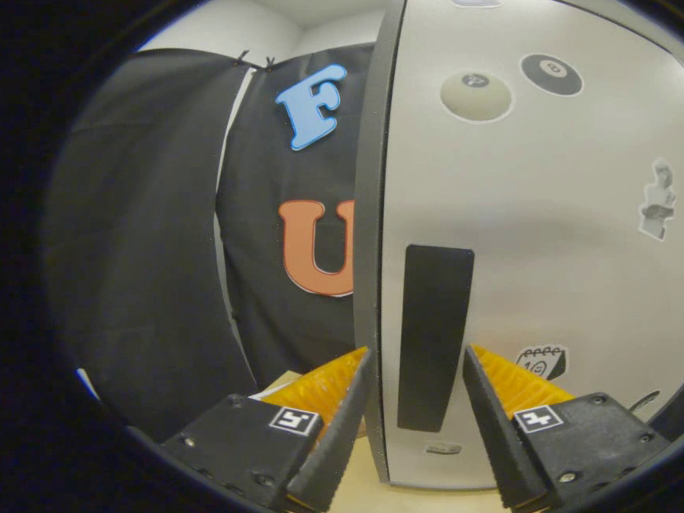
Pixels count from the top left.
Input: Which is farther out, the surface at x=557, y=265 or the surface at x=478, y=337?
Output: the surface at x=478, y=337
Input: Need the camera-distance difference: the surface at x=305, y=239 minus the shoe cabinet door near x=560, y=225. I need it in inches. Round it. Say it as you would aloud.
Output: thirty-one inches
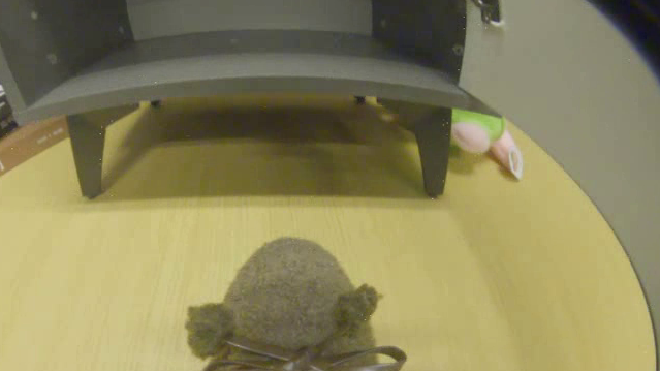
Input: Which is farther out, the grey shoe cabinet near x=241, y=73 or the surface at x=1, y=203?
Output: the surface at x=1, y=203
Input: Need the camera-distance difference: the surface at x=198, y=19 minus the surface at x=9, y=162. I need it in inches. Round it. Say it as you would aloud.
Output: four inches
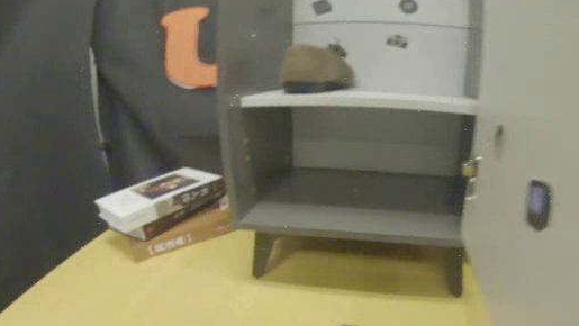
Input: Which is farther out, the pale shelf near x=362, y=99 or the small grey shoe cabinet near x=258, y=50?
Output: the small grey shoe cabinet
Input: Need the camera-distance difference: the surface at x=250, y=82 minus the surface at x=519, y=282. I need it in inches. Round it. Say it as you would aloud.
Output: fourteen inches
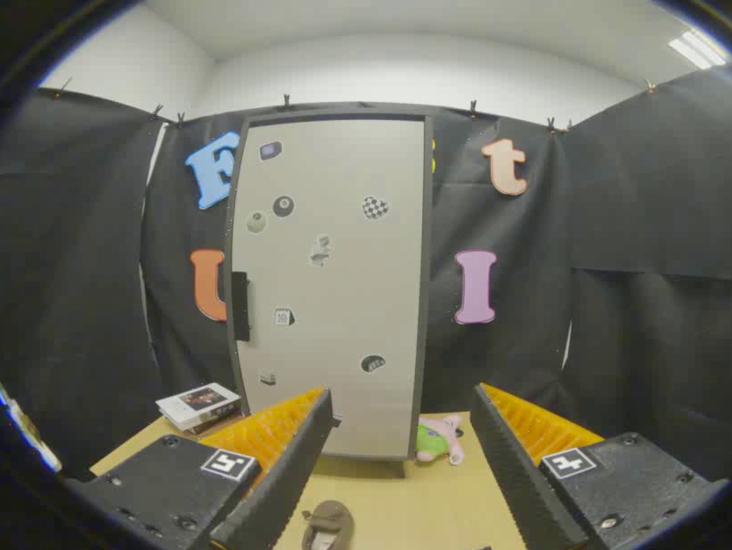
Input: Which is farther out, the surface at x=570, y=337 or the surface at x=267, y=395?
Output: the surface at x=570, y=337
